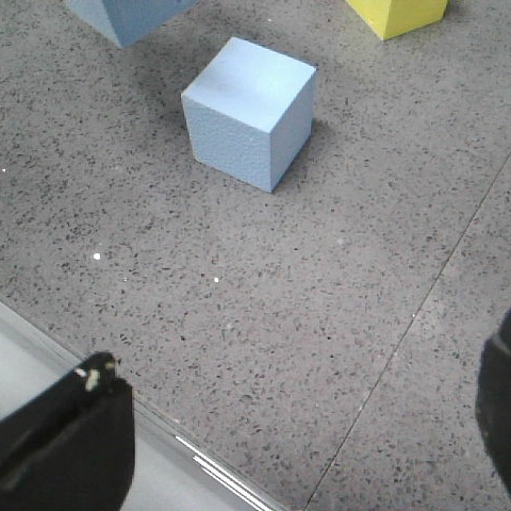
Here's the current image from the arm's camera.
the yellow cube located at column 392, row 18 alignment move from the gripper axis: Right by 7.3 cm, then up by 9.0 cm
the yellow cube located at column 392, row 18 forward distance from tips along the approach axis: 34.5 cm
